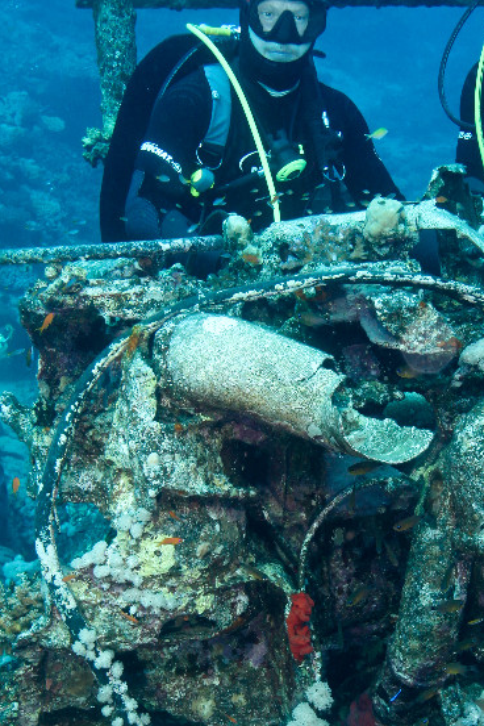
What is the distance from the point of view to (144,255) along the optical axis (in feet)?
14.1

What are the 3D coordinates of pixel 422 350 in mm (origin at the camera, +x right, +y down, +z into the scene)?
(763, -42, 3106)

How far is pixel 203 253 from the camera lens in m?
4.23

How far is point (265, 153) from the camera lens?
19.3 ft

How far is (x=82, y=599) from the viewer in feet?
9.92

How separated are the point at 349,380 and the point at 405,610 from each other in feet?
3.38

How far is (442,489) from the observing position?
3.05m

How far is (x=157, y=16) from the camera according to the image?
48713 millimetres

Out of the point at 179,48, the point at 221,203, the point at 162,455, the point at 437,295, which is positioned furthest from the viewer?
the point at 179,48

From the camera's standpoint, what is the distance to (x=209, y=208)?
19.8ft

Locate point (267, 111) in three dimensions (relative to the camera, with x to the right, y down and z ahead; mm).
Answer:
(256, -1905, 6498)

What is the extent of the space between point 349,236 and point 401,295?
813 mm

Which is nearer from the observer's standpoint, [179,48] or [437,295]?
[437,295]

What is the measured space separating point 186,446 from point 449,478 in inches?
44.0

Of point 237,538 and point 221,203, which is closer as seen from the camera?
point 237,538

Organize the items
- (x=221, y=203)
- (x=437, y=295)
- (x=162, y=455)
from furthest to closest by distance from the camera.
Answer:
1. (x=221, y=203)
2. (x=437, y=295)
3. (x=162, y=455)

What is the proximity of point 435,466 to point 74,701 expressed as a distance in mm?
2028

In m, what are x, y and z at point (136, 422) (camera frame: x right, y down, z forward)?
(-0.43, 0.27, 3.18)

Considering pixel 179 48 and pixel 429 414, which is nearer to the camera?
pixel 429 414

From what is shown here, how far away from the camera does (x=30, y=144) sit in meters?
23.5

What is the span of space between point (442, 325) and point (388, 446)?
33.6 inches

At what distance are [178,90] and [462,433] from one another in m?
4.44

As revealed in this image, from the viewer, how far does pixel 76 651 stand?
3.04 metres
